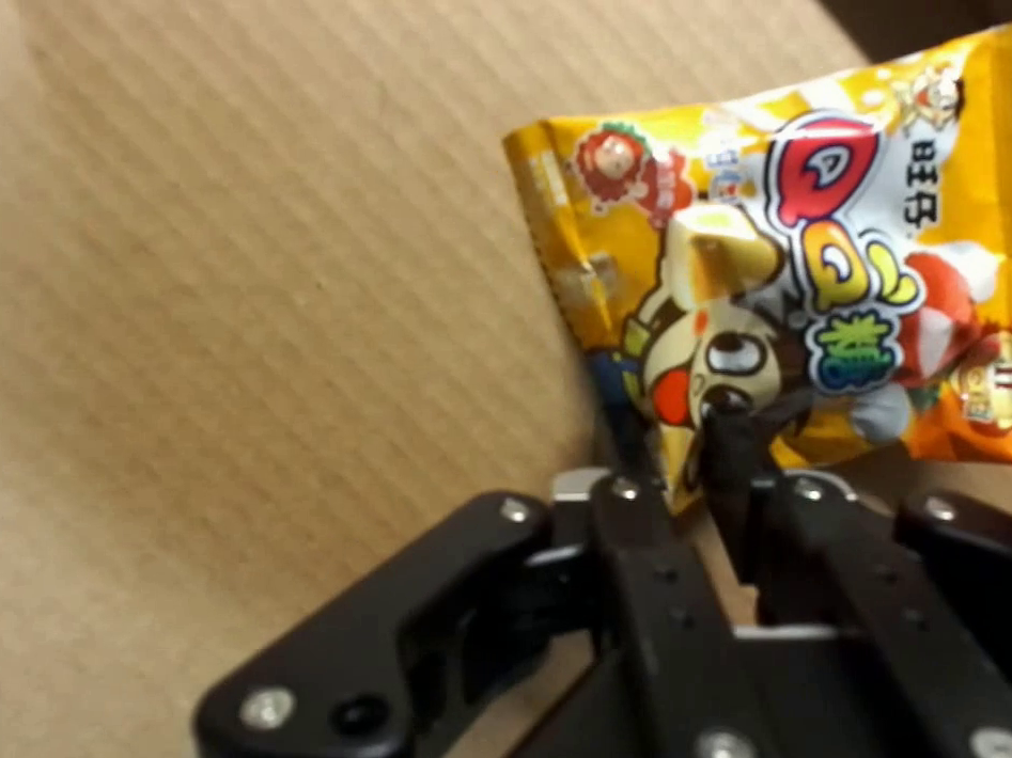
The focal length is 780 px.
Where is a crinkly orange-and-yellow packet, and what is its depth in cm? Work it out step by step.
Location: (810, 238)
Edges: (786, 88), (863, 451)
Apparent span = sqrt((863 - 786)**2 + (451 - 88)**2) = 371 px
True span ~ 7.4 cm
Depth = focal length * true span / apparent span = 780 * 7.4 / 371 = 15.6 cm
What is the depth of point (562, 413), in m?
0.173
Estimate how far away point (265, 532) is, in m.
0.168
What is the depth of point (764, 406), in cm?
15.6
